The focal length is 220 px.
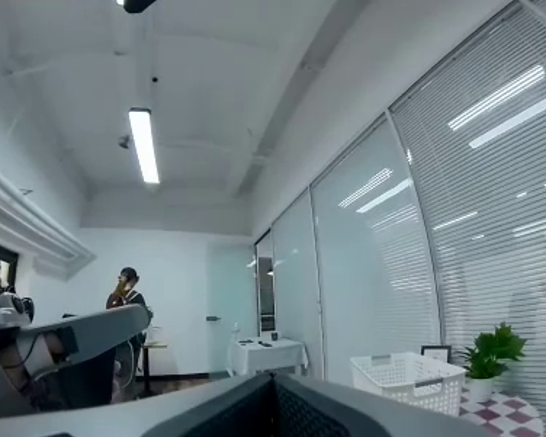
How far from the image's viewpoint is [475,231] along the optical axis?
2.762ft

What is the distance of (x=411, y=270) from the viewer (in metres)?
1.140

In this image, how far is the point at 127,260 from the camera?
10.914 feet

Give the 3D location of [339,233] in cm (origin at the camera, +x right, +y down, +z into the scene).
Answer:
(57.3, 11.5, 186.5)

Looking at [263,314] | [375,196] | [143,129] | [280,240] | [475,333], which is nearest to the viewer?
[475,333]

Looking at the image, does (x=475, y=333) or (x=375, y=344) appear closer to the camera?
(x=475, y=333)

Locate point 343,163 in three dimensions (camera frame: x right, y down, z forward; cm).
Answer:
(62.7, -51.2, 196.1)

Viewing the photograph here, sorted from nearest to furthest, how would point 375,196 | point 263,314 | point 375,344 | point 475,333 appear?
point 475,333, point 375,344, point 375,196, point 263,314

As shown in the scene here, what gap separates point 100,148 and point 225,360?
397.3cm

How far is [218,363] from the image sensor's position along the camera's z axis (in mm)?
3100

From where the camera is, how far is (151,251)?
3.534 metres

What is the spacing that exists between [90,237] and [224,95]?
3189 mm

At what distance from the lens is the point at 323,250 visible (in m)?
2.058

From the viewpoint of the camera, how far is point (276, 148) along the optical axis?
3.543 m

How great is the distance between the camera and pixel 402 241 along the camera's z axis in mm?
1242

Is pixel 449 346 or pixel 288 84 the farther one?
pixel 288 84

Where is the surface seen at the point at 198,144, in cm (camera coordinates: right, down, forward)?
(-101.3, -103.7, 298.2)

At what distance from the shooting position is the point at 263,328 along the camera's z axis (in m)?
3.530

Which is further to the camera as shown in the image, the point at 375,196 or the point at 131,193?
the point at 131,193

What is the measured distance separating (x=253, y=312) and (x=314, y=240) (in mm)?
2209

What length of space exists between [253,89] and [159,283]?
3.205 meters

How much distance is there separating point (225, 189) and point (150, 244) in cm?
182.6

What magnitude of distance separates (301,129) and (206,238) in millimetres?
2467
